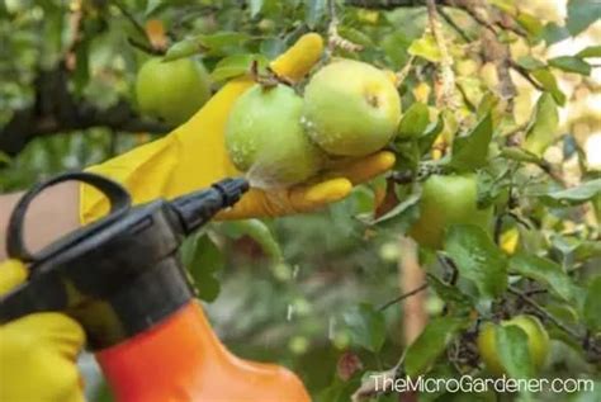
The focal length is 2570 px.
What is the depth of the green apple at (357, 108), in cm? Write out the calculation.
Endpoints: (302, 109), (401, 109)
Physical size ≈ 6.3 cm
Apparent size = 401 − 302 = 99 px
Distance = focal length × physical size / apparent size = 2570 × 6.3 / 99 = 163.5 cm
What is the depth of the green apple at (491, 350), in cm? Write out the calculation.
Endpoints: (477, 344), (550, 344)
Physical size ≈ 4.9 cm
Apparent size = 550 − 477 = 73 px
Distance = focal length × physical size / apparent size = 2570 × 4.9 / 73 = 172.5 cm
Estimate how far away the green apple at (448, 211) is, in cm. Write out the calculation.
Endpoints: (419, 211), (492, 211)
Physical size ≈ 4.9 cm
Apparent size = 492 − 419 = 73 px
Distance = focal length × physical size / apparent size = 2570 × 4.9 / 73 = 172.5 cm
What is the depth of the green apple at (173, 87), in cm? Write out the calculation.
Endpoints: (135, 91), (210, 91)
Physical size ≈ 5.7 cm
Apparent size = 210 − 135 = 75 px
Distance = focal length × physical size / apparent size = 2570 × 5.7 / 75 = 195.3 cm
